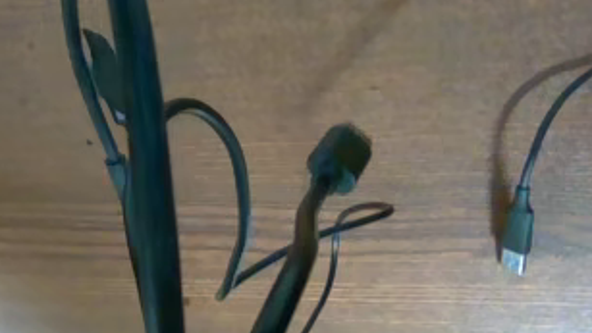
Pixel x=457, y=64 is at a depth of 36.9 cm.
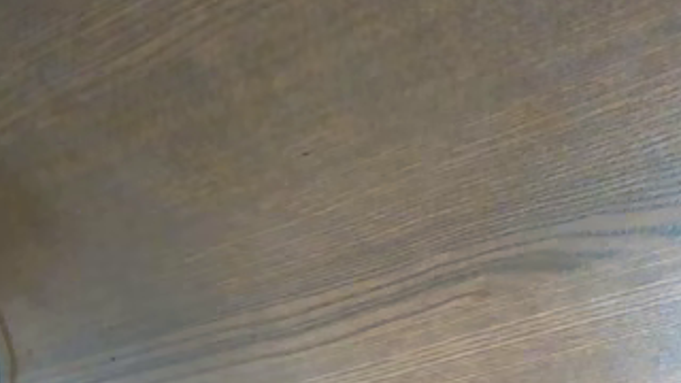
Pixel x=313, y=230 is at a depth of 35.6 cm.
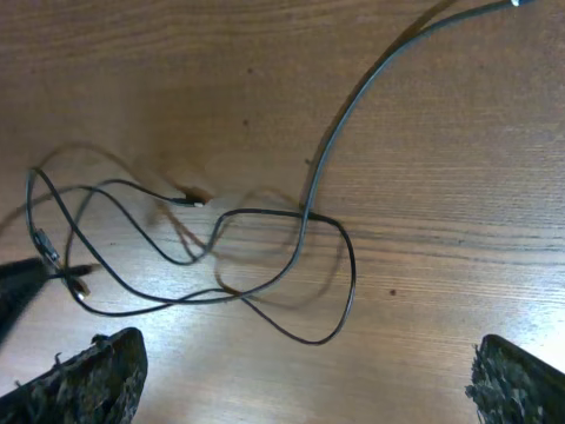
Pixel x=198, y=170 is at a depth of 32.3 cm.
